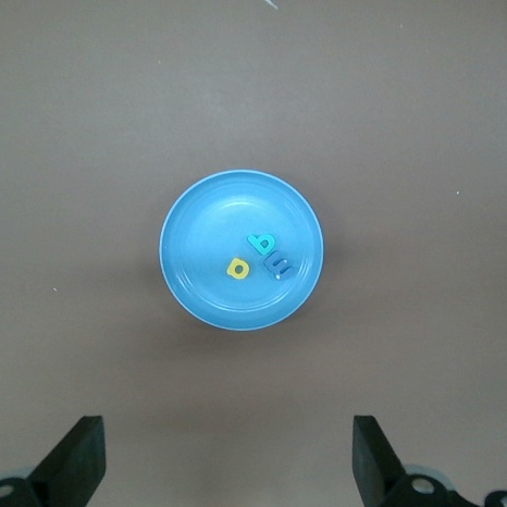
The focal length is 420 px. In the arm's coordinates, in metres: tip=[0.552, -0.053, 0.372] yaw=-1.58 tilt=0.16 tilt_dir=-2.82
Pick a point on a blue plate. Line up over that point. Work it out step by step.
Blue plate: at (243, 239)
Spot straight below the gripper: (232, 244)
Gap right in the picture ≈ 0.013 m
Gap up in the picture ≈ 0.006 m
Picture right, in the arm's axes = (cos(yaw), sin(yaw)) = (cos(-1.58), sin(-1.58)) = (-0.009, -1.000)
Picture up, in the arm's axes = (-sin(yaw), cos(yaw)) = (1.000, -0.009)
Move = gap right · picture right + gap up · picture up = 0.013 · (-0.009, -1.000) + 0.006 · (1.000, -0.009) = (0.006, -0.013) m
Goal = tip + move = (0.552, -0.053) + (0.006, -0.013) = (0.558, -0.066) m
Distance to move = √(0.006² + (-0.013)²) = 0.014 m
Already lined up (within 0.02 m)? 0.014 < 0.02, so yes
